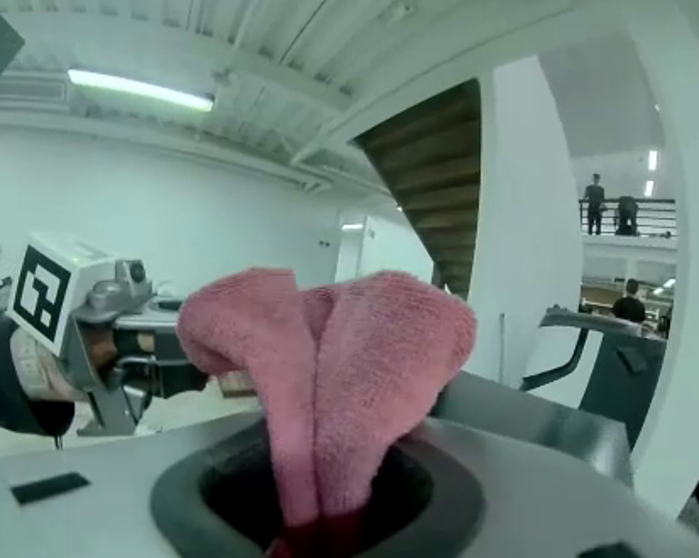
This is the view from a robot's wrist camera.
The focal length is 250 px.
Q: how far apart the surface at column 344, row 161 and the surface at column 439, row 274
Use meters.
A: approx. 2.08 metres
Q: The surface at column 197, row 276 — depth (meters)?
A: approx. 2.96 metres
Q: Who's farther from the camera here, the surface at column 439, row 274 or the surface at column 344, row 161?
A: the surface at column 439, row 274
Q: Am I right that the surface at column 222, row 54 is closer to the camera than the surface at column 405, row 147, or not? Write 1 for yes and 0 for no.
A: 1
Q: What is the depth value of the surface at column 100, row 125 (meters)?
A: approx. 1.83 metres
